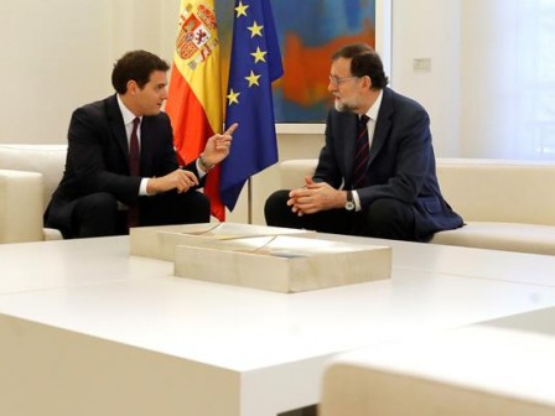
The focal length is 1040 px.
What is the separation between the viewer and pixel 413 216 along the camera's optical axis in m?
4.08

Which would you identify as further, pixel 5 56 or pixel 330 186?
pixel 5 56

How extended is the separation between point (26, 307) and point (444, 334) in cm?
122

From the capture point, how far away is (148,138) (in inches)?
177

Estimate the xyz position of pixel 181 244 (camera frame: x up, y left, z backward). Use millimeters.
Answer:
(-84, 221, -2399)

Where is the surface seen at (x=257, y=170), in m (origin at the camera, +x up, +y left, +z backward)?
(0.19, 0.10, -5.32)

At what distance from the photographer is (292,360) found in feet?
4.42

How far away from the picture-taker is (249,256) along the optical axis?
2.08 m

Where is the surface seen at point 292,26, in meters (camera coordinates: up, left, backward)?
(1.17, -0.10, -6.71)

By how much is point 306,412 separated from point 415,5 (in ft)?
15.0

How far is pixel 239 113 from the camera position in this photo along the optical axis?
5.34 metres

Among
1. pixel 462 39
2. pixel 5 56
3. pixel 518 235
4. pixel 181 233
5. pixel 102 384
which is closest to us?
pixel 102 384

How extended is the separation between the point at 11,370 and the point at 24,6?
5889 mm

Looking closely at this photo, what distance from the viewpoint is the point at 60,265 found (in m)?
2.43

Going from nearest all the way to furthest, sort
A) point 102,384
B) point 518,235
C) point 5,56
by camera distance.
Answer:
point 102,384 → point 518,235 → point 5,56

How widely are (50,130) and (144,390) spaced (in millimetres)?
6214

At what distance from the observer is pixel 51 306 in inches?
70.5

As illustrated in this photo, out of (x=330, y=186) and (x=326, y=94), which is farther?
(x=326, y=94)

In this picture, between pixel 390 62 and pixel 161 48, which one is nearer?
pixel 390 62

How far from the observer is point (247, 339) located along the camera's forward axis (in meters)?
1.50

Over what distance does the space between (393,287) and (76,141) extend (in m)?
2.50

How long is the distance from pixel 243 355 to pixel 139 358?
0.50ft

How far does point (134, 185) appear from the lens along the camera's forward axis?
421 centimetres
